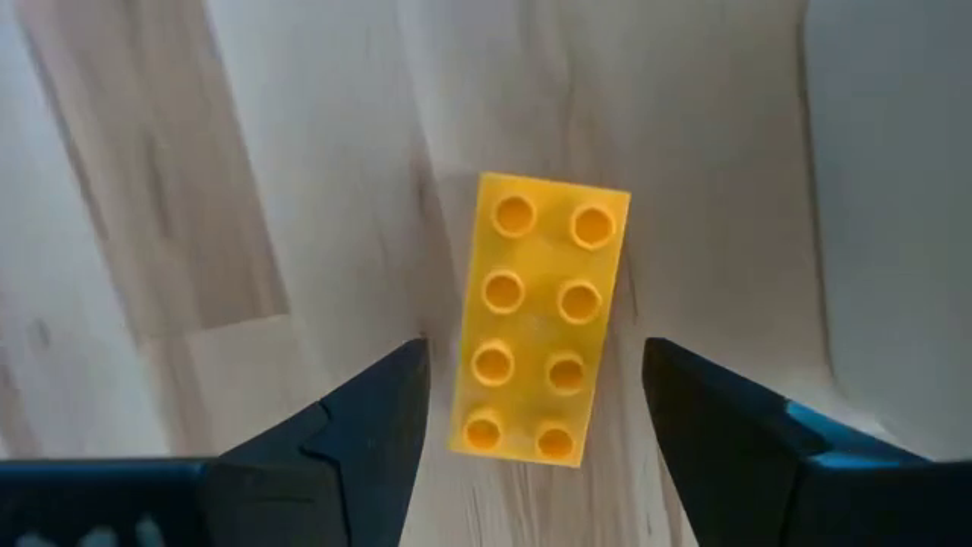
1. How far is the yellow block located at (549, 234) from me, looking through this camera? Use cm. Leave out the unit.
10.2
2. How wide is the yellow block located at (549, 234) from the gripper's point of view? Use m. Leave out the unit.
0.030
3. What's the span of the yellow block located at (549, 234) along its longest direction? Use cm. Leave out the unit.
6.1
